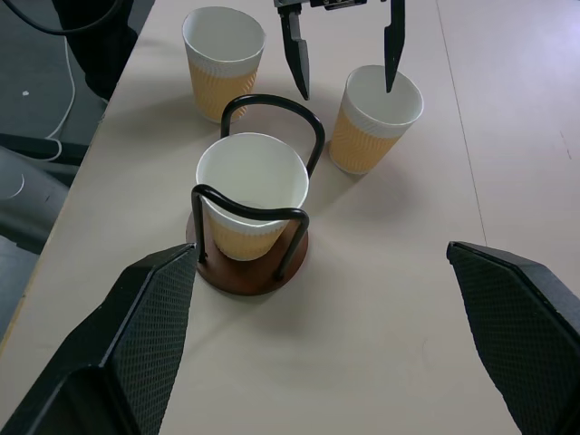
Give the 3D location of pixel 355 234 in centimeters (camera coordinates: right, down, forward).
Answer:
(6.8, 1.6, 34.1)

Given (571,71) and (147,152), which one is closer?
(147,152)

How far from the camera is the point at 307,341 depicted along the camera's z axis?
28.9cm

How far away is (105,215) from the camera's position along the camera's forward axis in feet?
1.00

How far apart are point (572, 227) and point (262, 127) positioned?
0.37 meters

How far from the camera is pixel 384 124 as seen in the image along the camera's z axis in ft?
0.98

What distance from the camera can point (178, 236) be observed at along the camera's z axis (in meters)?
0.31

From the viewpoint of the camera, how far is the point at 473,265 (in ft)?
0.30

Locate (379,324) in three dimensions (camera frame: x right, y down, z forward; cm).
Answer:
(8.1, 9.2, 30.6)

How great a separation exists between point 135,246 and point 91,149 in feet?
0.35

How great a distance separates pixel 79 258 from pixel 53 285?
0.03 m

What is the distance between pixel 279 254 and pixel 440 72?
1.162 feet

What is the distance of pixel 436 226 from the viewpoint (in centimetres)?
36.4

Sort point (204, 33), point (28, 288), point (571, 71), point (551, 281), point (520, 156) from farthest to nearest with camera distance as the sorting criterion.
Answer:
1. point (571, 71)
2. point (520, 156)
3. point (204, 33)
4. point (28, 288)
5. point (551, 281)

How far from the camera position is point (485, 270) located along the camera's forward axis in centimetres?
8.5

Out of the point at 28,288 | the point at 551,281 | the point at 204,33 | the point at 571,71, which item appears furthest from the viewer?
the point at 571,71

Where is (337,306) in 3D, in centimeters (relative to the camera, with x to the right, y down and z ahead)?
(4.5, 7.6, 30.6)

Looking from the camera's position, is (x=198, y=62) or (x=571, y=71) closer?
(x=198, y=62)

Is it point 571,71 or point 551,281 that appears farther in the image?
point 571,71

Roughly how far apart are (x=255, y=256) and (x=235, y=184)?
64mm

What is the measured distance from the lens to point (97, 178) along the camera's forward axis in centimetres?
31.9

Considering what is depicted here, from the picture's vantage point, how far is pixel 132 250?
0.30m

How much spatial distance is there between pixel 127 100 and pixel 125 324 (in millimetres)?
358
